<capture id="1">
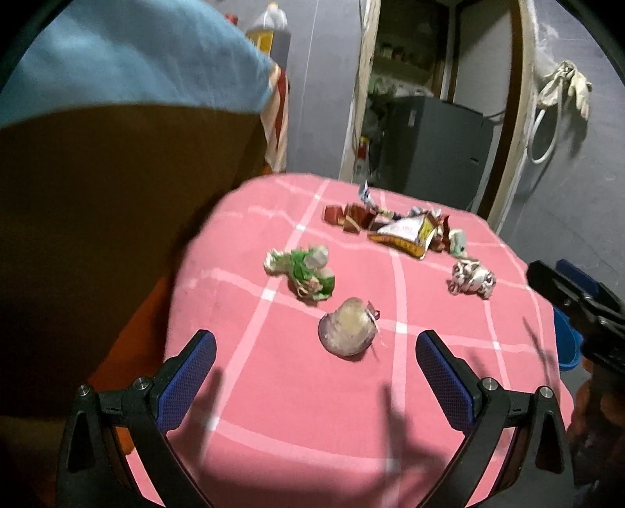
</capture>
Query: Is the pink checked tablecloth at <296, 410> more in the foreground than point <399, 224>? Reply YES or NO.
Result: YES
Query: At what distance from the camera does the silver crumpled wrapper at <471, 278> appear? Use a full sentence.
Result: By my estimate, the silver crumpled wrapper at <471, 278> is 8.0 inches from the camera.
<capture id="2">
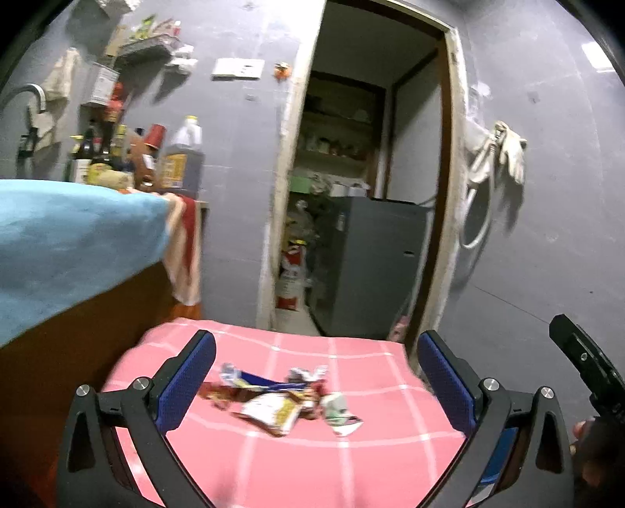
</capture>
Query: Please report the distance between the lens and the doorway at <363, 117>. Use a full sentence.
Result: The scene depth at the doorway at <363, 117> is 74.6 inches.
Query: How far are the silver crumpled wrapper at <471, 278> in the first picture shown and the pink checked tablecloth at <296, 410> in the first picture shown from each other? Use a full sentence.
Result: The 3D distance between the silver crumpled wrapper at <471, 278> in the first picture shown and the pink checked tablecloth at <296, 410> in the first picture shown comes to 7.8 inches.
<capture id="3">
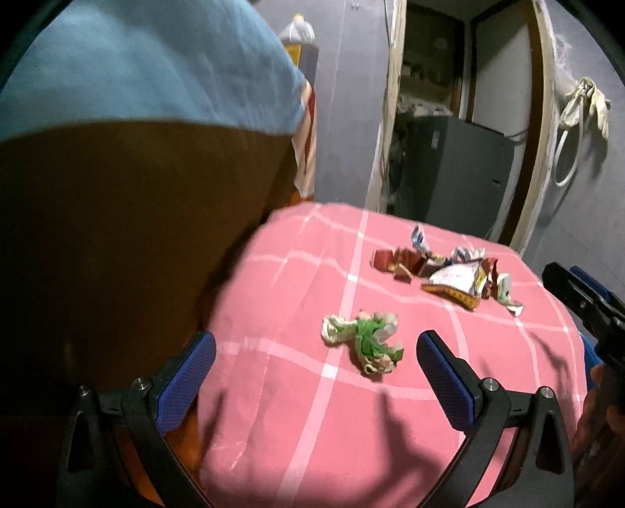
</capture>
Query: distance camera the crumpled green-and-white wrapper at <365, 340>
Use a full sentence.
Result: The crumpled green-and-white wrapper at <365, 340> is at a depth of 5.7 inches.
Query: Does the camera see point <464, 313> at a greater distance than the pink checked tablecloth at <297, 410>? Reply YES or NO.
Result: YES
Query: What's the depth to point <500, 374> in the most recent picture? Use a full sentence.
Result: The image puts point <500, 374> in the most recent picture at a depth of 5.6 inches.
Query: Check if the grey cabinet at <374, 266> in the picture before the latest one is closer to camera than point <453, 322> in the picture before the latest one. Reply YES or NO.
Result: NO
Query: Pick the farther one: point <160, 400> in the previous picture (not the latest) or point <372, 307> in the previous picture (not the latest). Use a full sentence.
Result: Of the pair point <160, 400> in the previous picture (not the latest) and point <372, 307> in the previous picture (not the latest), the one farther out is point <372, 307> in the previous picture (not the latest).
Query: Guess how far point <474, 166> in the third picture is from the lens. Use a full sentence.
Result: From where the picture was taken, point <474, 166> in the third picture is about 37.6 inches away.
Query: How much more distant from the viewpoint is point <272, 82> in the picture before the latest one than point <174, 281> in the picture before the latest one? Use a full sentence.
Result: Along the depth axis, point <272, 82> in the picture before the latest one lies beyond point <174, 281> in the picture before the latest one by 6.4 inches.
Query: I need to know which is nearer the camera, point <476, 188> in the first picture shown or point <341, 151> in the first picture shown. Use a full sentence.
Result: Between point <341, 151> in the first picture shown and point <476, 188> in the first picture shown, the nearer to the camera turns out to be point <341, 151> in the first picture shown.
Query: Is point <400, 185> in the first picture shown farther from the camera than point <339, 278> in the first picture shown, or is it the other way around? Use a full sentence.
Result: Of point <400, 185> in the first picture shown and point <339, 278> in the first picture shown, the one with the larger depth is point <400, 185> in the first picture shown.
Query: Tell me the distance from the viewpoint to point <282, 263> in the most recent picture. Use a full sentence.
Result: The camera is separated from point <282, 263> in the most recent picture by 8.9 inches.
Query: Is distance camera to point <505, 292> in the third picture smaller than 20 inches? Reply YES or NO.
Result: YES
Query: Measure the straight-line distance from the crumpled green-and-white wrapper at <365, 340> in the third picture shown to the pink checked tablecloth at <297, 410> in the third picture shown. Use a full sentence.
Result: The 3D distance between the crumpled green-and-white wrapper at <365, 340> in the third picture shown and the pink checked tablecloth at <297, 410> in the third picture shown comes to 2.4 inches.
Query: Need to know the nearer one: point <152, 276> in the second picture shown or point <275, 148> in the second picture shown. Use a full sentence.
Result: Checking point <152, 276> in the second picture shown against point <275, 148> in the second picture shown, the one with less depth is point <152, 276> in the second picture shown.
